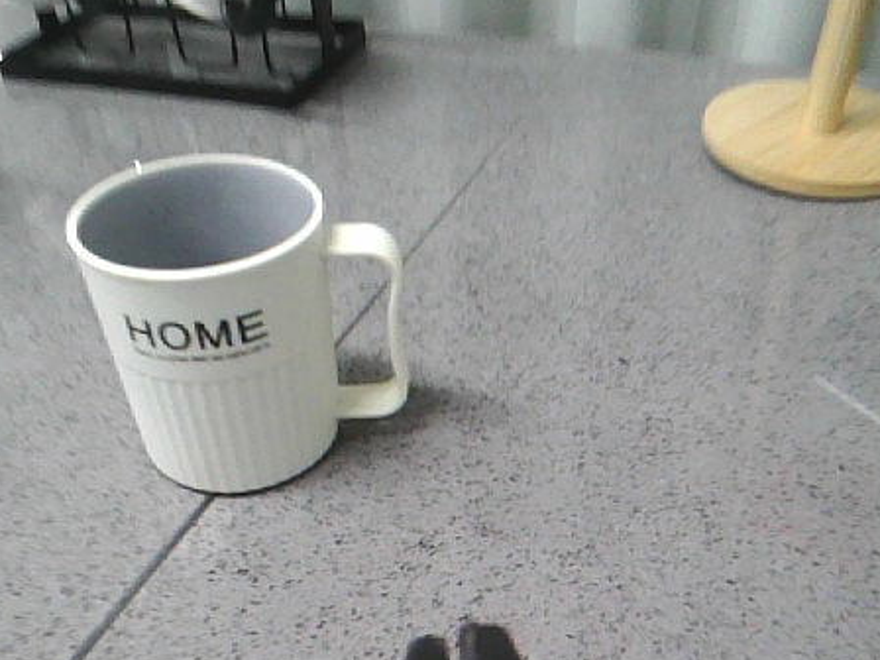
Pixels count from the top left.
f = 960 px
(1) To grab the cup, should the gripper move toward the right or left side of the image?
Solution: left
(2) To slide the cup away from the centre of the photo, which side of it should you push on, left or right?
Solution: right
